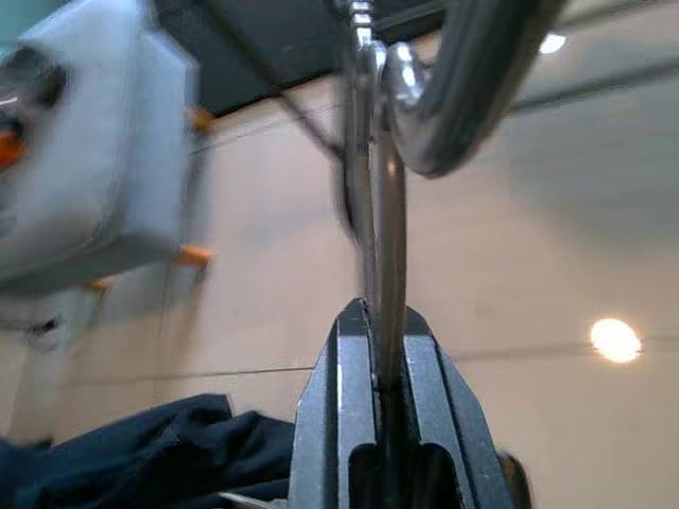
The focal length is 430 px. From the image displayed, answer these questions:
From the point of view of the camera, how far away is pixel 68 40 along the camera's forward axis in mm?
903

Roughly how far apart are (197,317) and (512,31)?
985 mm

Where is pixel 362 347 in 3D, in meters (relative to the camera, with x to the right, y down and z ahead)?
(0.005, 0.019, 0.079)

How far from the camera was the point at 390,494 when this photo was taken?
68 mm

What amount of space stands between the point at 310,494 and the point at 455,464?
2.2cm

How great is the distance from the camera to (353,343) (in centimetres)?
8.0

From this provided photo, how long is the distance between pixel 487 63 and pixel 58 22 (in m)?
1.184

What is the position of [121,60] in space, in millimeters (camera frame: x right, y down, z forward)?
(-414, -356, 822)

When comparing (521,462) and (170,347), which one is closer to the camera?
(521,462)

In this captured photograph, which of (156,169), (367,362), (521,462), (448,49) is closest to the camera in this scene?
(448,49)

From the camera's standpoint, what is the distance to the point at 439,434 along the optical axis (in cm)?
6.7

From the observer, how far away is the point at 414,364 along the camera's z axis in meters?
0.077

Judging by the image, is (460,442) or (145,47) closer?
(460,442)

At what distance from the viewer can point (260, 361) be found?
0.840 m

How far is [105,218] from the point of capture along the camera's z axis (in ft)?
2.409

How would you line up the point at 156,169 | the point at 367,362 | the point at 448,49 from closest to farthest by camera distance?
the point at 448,49 → the point at 367,362 → the point at 156,169

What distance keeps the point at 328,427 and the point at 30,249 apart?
90.4 centimetres

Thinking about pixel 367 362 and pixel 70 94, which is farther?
pixel 70 94

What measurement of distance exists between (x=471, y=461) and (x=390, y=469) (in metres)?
0.013

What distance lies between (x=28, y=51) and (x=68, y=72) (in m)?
0.149

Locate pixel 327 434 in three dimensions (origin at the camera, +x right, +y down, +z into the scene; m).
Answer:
(-0.002, 0.030, 0.067)

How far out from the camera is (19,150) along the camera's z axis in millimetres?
807

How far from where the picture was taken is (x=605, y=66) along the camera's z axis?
0.793 metres
